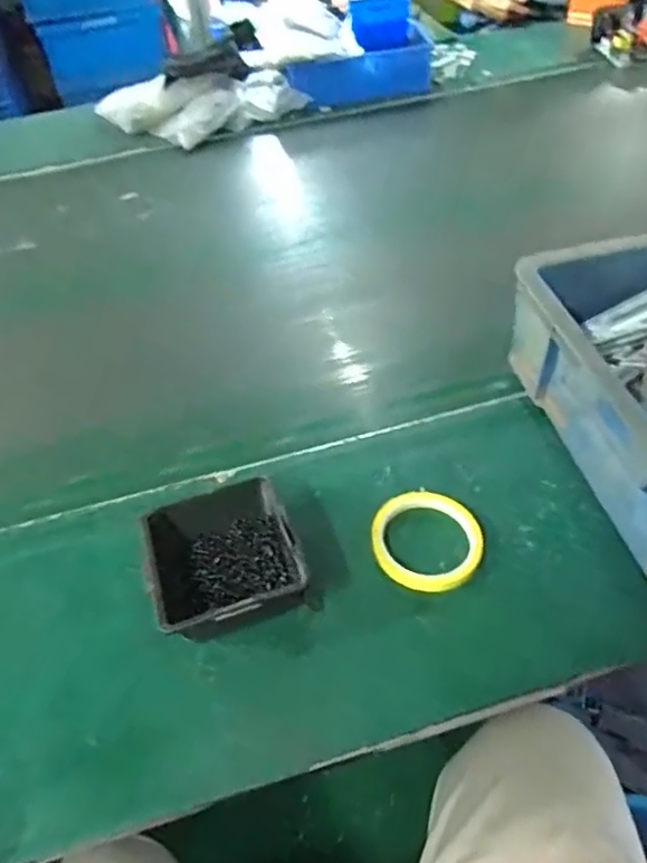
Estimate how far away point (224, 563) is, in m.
0.497
